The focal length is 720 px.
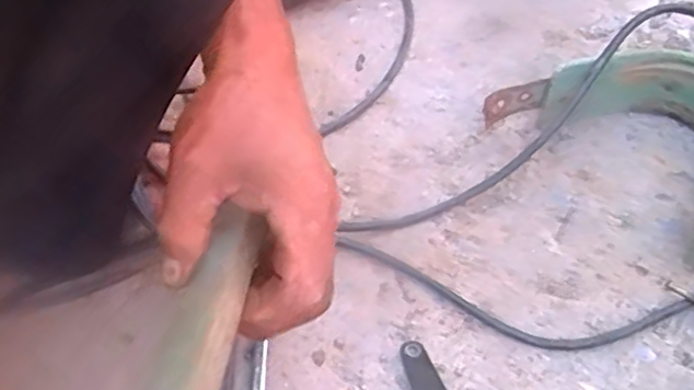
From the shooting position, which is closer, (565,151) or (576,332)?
(576,332)

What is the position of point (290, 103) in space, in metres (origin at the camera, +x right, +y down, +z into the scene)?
(-0.027, -0.044, 0.348)

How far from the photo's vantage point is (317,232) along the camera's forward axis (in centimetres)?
32.8

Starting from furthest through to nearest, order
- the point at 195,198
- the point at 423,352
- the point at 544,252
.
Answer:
the point at 544,252
the point at 423,352
the point at 195,198

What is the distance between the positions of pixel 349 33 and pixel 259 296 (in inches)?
14.32

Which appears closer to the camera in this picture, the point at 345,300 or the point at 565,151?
the point at 345,300

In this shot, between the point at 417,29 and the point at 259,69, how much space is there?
31.1 centimetres

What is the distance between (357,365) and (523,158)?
0.21 meters

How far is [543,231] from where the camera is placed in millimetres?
536

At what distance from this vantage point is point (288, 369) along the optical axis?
477 millimetres

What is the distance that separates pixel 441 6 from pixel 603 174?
21.1 centimetres

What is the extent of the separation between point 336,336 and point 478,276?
0.11 m

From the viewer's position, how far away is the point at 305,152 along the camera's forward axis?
0.34m

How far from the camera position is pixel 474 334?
49.5cm

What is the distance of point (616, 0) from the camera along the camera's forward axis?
0.66 meters

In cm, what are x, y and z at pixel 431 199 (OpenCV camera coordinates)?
(6.4, 0.4, 55.0)

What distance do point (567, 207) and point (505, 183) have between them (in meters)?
0.05

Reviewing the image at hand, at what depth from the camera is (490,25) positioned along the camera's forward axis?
64.6 centimetres

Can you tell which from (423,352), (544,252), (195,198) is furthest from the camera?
(544,252)

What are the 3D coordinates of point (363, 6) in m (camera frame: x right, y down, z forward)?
(0.015, -0.171, 0.653)

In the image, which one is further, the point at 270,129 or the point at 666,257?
the point at 666,257

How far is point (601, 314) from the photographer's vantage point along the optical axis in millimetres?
499

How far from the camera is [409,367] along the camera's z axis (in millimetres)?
473
